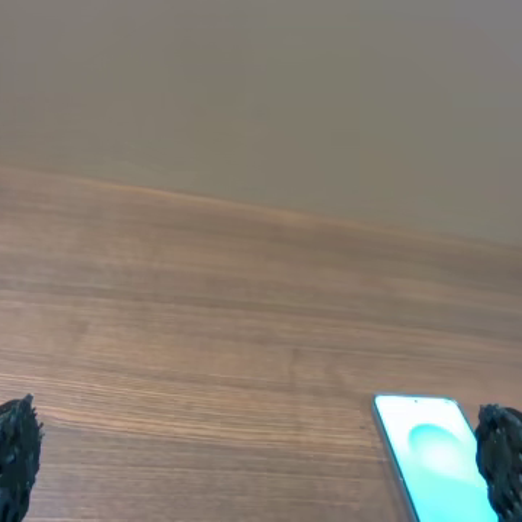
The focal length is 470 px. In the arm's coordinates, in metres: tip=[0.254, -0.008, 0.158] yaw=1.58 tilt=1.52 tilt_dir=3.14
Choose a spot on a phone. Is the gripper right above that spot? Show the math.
Phone: at (422, 421)
Spot straight below the gripper: below the image
Error right in the image ~ 0.147 m
Error up in the image ~ 0.172 m
Image right, in the arm's axes = (cos(yaw), sin(yaw)) = (cos(1.58), sin(1.58)) = (-0.009, 1.000)
Image up, in the arm's axes = (-sin(yaw), cos(yaw)) = (-1.000, -0.009)
Move = error right * image right + error up * image up = 0.147 * (-0.009, 1.000) + 0.172 * (-1.000, -0.009) = (-0.173, 0.145) m
Target = tip + move = (0.254, -0.008) + (-0.173, 0.145) = (0.081, 0.137) m
Distance to move = sqrt((-0.173)**2 + 0.145**2) = 0.226 m
Lined up (within 0.02 m)? 0.226 >= 0.02, so no
